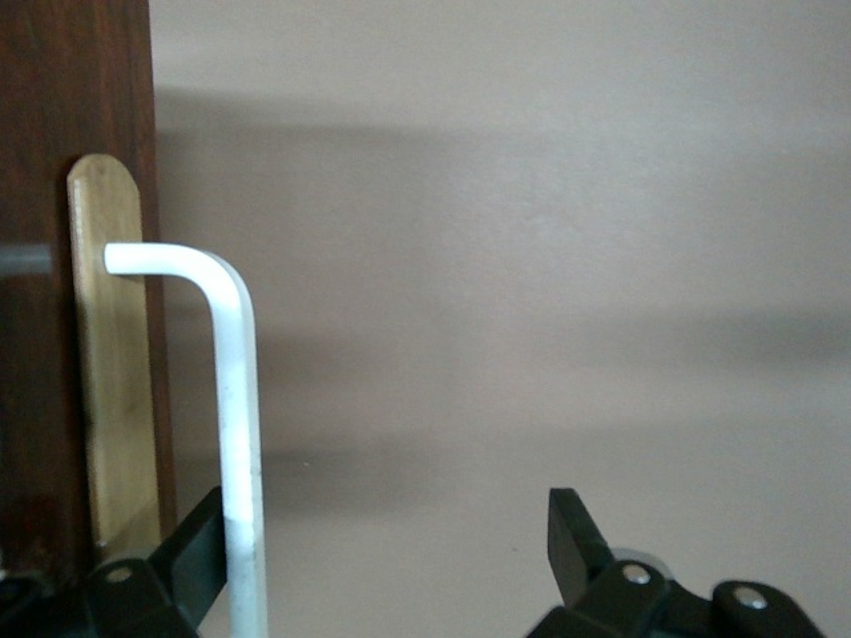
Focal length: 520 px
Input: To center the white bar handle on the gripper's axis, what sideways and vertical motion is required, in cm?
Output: left by 4.3 / up by 7.8
